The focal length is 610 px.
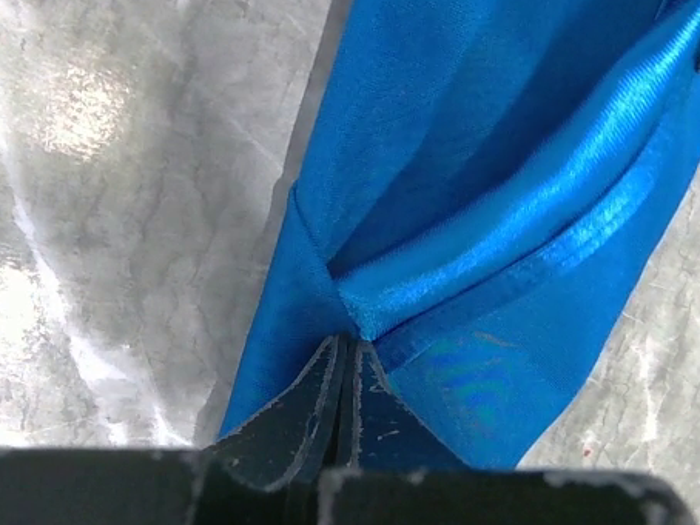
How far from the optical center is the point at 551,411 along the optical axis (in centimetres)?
17.7

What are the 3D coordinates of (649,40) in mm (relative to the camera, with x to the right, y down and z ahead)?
(70, -52, 139)

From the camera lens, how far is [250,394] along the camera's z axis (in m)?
0.15

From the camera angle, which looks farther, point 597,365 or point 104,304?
point 597,365

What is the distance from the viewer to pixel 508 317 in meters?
0.16

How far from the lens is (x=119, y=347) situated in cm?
14.3

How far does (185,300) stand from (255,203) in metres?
0.03

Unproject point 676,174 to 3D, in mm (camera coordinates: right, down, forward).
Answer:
(91, -25, 165)

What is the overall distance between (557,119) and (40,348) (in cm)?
13.3

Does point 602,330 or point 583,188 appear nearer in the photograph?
point 583,188

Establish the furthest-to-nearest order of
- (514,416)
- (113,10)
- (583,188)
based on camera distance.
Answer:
(514,416) → (583,188) → (113,10)

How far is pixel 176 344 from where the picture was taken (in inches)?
5.78

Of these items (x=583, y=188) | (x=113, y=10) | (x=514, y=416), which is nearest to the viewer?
(x=113, y=10)

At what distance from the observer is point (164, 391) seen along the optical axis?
0.490 feet

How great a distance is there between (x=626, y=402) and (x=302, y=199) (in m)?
0.13

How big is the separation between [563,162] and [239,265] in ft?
0.26

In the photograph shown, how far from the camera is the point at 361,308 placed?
0.472 feet

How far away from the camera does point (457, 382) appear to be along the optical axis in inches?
6.37

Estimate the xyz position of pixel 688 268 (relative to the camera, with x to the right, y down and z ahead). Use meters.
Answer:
(0.104, 0.002, 0.181)

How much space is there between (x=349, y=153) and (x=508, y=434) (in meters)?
0.10

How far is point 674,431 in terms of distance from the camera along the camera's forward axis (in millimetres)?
201

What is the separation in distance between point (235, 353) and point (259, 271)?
2.2 centimetres
